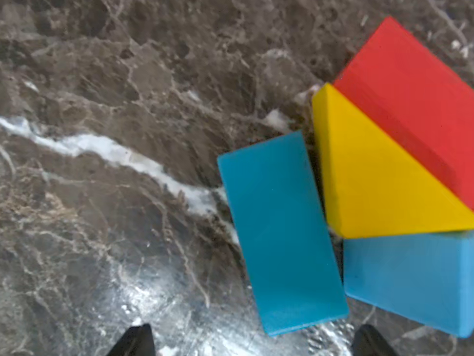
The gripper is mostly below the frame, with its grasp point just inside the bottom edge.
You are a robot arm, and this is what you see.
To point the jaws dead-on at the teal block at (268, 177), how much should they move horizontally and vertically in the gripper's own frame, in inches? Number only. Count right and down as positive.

0.2, -1.4

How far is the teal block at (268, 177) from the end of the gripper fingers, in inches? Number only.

1.8

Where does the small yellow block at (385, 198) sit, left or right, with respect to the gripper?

right

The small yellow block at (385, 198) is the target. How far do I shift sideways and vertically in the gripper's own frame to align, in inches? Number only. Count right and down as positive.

1.5, -1.5

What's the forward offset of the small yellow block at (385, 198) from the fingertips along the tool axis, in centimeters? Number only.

1.5

